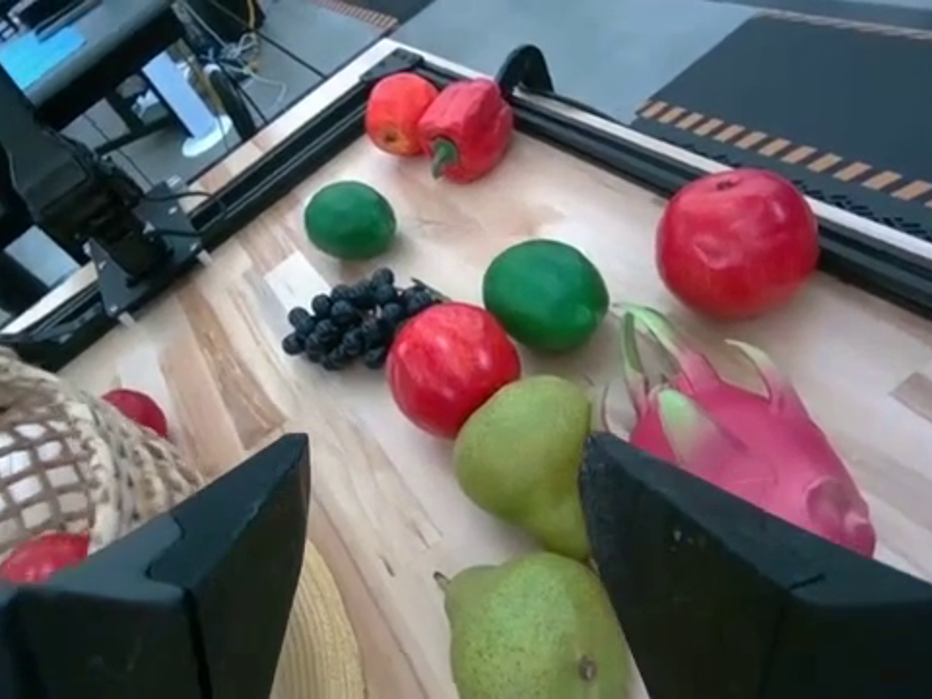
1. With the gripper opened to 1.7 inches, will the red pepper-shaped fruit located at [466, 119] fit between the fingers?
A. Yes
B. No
B. No
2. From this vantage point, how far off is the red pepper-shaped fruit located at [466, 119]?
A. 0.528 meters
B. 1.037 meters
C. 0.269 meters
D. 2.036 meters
A. 0.528 meters
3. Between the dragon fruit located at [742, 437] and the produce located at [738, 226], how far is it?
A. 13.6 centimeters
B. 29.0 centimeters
A. 13.6 centimeters
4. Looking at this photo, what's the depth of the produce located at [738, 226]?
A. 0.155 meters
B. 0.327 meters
B. 0.327 meters
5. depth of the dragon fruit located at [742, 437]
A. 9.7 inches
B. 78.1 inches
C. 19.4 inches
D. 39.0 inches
A. 9.7 inches
